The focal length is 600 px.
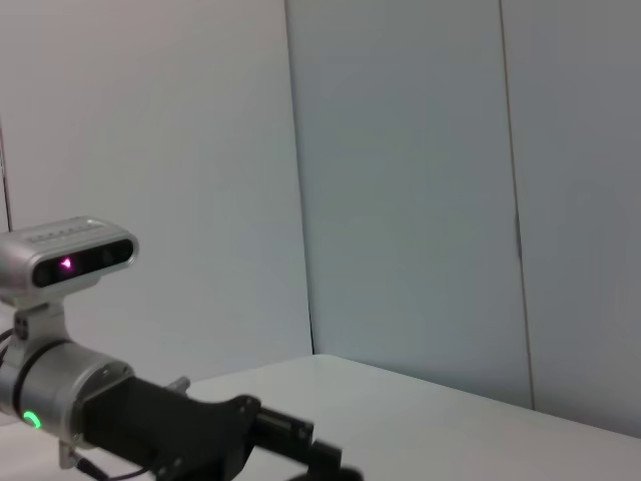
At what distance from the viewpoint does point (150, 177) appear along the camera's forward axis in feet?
2.692

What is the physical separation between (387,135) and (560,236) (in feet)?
0.905

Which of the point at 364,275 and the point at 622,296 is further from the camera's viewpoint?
the point at 364,275

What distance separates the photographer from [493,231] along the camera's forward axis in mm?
677

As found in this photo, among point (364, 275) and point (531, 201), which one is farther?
point (364, 275)

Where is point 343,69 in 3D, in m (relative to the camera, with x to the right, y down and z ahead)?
(0.022, -0.241, 0.851)

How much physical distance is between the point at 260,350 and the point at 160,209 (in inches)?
10.12

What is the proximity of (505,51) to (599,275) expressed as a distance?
250mm

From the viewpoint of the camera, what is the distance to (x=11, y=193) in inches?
28.62

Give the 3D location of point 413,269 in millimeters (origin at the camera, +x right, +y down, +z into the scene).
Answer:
(111, 35, 783)

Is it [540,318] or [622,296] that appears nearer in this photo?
[622,296]

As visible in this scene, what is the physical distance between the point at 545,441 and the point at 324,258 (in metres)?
0.461

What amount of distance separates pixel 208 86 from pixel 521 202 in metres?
0.473

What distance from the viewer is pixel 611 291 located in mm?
574

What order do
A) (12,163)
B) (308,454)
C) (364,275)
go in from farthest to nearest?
(364,275) > (12,163) > (308,454)

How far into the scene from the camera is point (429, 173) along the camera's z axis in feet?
2.441

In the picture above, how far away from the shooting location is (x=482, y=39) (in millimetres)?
663

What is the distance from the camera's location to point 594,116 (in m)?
0.569

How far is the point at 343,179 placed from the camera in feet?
2.879

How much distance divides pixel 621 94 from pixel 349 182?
0.398 m

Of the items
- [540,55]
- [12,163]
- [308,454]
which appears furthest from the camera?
[12,163]

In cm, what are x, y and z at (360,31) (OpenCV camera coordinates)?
(4.4, -28.1, 81.4)

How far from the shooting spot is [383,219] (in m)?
0.818
